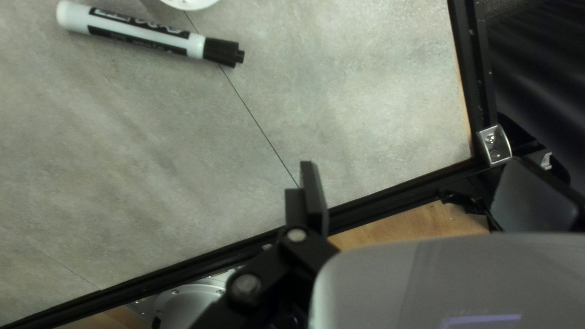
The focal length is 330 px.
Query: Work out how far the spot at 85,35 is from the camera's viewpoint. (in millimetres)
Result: Its depth is about 218 millimetres.
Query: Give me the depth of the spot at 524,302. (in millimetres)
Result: Maybe 66 millimetres.
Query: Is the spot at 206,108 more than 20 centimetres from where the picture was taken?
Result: Yes.
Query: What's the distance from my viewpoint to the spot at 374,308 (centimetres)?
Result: Approximately 6.8 centimetres.
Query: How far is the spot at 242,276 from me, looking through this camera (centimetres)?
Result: That's 9.7 centimetres.
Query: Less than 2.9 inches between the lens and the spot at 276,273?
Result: No.
